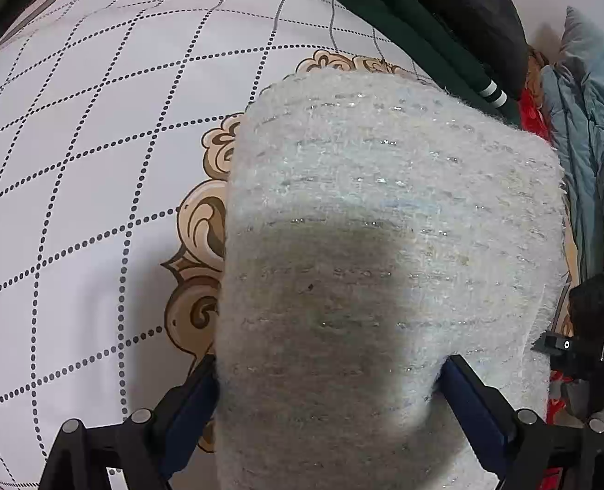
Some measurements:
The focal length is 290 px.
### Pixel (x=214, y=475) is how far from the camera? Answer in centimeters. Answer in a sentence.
That's 12.1 centimeters.

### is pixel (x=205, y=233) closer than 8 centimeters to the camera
No.

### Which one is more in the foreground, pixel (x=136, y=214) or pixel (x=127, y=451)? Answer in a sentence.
Pretty sure it's pixel (x=127, y=451).

